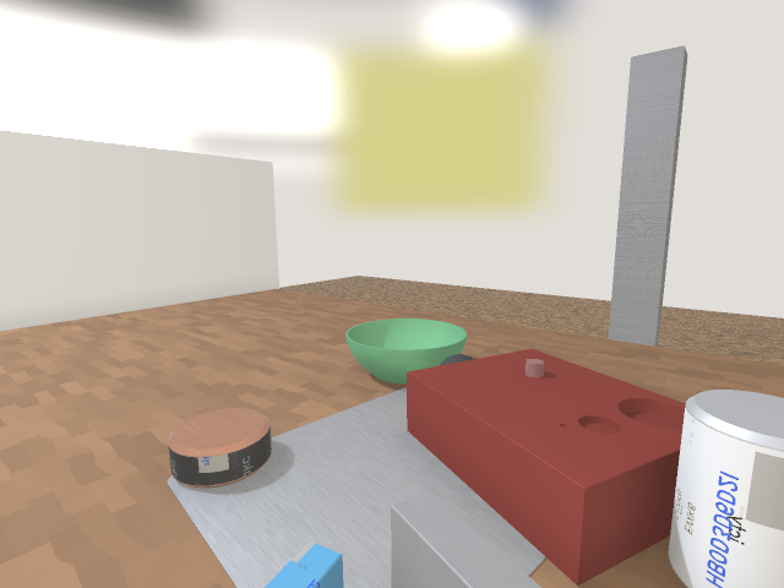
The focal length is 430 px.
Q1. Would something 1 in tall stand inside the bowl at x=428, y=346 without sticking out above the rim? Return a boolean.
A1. true

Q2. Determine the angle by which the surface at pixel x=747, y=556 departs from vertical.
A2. 0 deg

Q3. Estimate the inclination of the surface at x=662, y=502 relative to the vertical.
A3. 0 deg

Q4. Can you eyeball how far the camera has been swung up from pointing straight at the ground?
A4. 80 deg

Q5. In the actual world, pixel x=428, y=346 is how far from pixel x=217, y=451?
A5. 15 in

